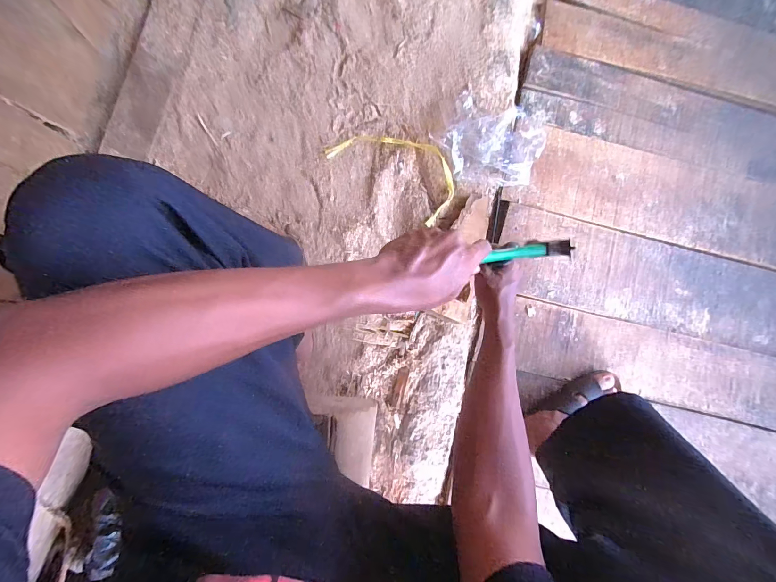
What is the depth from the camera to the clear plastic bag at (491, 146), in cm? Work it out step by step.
Edge pixels: (435, 139), (545, 139)
Physical span across the view ≈ 23.0 cm
Span in pixels = 545 − 435 = 110 px
Focal length ≈ 350 px
Distance from the camera = focal length × physical span ÷ span in pixels = 350 × 23.0 ÷ 110 = 73.2 cm
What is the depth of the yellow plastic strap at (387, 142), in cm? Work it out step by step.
Edge pixels: (325, 149), (435, 224)
Physical span across the view ≈ 28.2 cm
Span in pixels = √((435 − 325)² + (224 − 149)²) = 133 px
Distance from the camera = focal length × physical span ÷ span in pixels = 350 × 28.2 ÷ 133 = 74.2 cm
